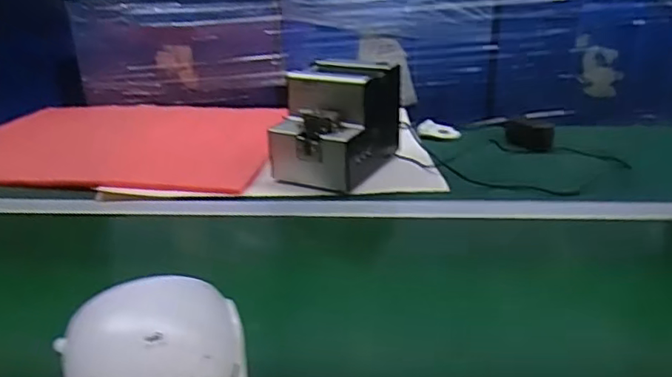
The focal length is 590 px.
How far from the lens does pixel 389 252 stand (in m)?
1.201

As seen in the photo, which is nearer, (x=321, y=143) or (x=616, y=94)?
(x=321, y=143)

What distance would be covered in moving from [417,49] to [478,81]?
5.57 inches

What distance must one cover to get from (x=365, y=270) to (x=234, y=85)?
461 millimetres

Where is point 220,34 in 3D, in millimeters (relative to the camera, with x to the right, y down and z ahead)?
(-225, -299, 1137)

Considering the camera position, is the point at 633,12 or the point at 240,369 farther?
the point at 633,12

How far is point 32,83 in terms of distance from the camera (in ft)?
7.025

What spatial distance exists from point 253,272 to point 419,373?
1.321 feet

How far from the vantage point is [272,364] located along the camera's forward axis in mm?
1174

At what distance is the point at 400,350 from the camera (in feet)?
3.971

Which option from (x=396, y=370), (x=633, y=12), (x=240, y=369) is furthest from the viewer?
(x=396, y=370)

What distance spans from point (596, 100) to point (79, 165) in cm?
100.3

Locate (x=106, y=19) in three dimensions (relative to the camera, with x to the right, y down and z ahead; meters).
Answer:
(-0.435, -0.321, 1.113)

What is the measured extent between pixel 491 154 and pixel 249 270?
21.79 inches

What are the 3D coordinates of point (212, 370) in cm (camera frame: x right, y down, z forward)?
(-7.8, 11.6, 37.1)

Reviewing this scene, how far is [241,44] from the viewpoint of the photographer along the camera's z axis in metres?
1.143

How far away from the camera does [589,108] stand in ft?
3.872

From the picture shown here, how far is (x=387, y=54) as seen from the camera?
114.0 cm

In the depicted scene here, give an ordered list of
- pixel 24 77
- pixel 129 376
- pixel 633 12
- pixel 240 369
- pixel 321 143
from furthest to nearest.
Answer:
1. pixel 24 77
2. pixel 633 12
3. pixel 321 143
4. pixel 240 369
5. pixel 129 376

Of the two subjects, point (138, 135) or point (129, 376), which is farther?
point (138, 135)

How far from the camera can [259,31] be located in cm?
112.7

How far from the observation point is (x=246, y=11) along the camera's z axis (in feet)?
3.641

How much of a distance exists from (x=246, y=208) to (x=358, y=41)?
48.4 cm
